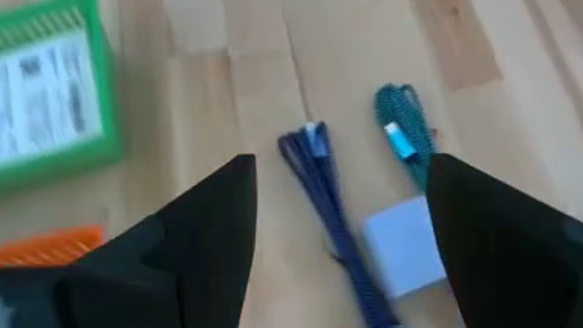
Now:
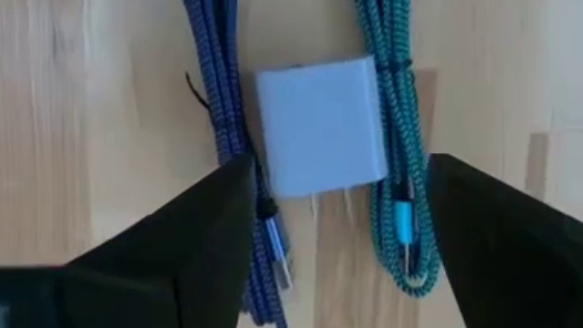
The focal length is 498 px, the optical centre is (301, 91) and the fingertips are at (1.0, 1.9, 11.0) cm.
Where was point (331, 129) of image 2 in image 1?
[412, 242]
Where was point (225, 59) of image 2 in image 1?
[340, 220]
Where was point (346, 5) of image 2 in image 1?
[403, 175]
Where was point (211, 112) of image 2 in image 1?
[342, 260]
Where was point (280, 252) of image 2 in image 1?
out of view
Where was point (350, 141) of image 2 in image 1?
[423, 248]
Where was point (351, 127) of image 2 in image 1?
[424, 238]
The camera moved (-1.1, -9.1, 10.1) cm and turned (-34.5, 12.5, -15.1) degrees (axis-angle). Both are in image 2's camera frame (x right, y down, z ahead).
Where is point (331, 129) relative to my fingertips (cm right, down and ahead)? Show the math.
Match in image 1: (412, 242)
Lens distortion: small
Without the rotation = (412, 242) rotated by (34.5, -12.5, 15.1) degrees = (297, -56)
Disparity in y = -56 - 129 = -185 px
Pixels from centre = -56 - 91 = -147 px
Depth = (focal length * move down - pixels from centre * move ahead) / disparity = (498 * (-9.1) - (-147) * 10.1) / (-185) = (-4531.8 - (-1484.7)) / (-185) = -3047.1 / (-185) = 16.5 cm
Right of the camera = (x - centre x) * depth / focal length = (331 - 301) * 16.5 / 498 = 1.0 cm
Down from the camera = (y - centre y) * depth / focal length = (129 - 91) * 16.5 / 498 = 1.3 cm
From the fingertips = (right, down, depth) - fingertips = (1.0, 1.3, 16.5) - (1.0, 1.9, 11.0) = (0.0, -0.6, 5.5) cm
Would the fingertips close on that exact spot? no
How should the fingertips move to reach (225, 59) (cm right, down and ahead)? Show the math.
Match in image 1: (340, 220)
Lens distortion: small
Without the rotation = (340, 220) rotated by (34.5, -12.5, 15.1) degrees = (234, -97)
Disparity in y = -97 - 59 = -156 px
Pixels from centre = -97 - 91 = -188 px
Depth = (focal length * move down - pixels from centre * move ahead) / disparity = (498 * (-9.1) - (-188) * 10.1) / (-156) = (-4531.8 - (-1898.8)) / (-156) = -2633 / (-156) = 16.9 cm
Right of the camera = (x - centre x) * depth / focal length = (225 - 301) * 16.9 / 498 = -2.6 cm
Down from the camera = (y - centre y) * depth / focal length = (59 - 91) * 16.9 / 498 = -1.1 cm
From the fingertips = (right, down, depth) - fingertips = (-2.6, -1.1, 16.9) - (1.0, 1.9, 11.0) = (-3.6, -3.0, 5.9) cm
Would the fingertips close on that exact spot? no
